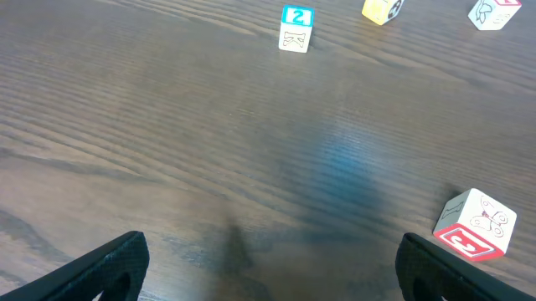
**Which direction should the block near (473, 229) be pushed, toward the camera or away from the camera, so it ends up the same distance from the lens as the cube near (492, 12)?**
Away from the camera

**Which side of the cube near (492, 12) do I put my fingers on to slide it closer to the gripper, right or left, in the camera view?**
Right

**Which direction, right or left, do you sweep the cube near (492, 12) to get it farther from the gripper, as the camera sees it?**
Right

**If the camera's view of one object were obstructed by the other after lining them up, which would be doing the obstructing, the cube near (492, 12) or the block near (473, 229)?**
The block

**Using the usual image convention with the origin at the top-left corner, which has a greater row index: the cube near (492, 12) or the block near (473, 229)?**
The block

